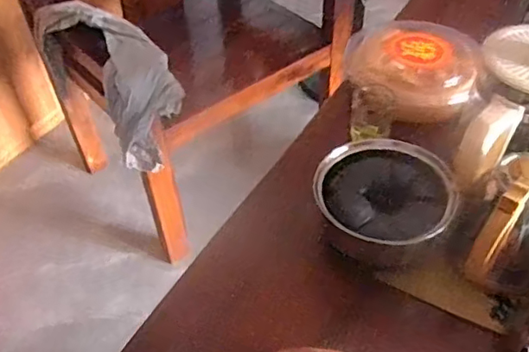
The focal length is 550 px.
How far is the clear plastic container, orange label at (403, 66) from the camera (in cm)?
83.8
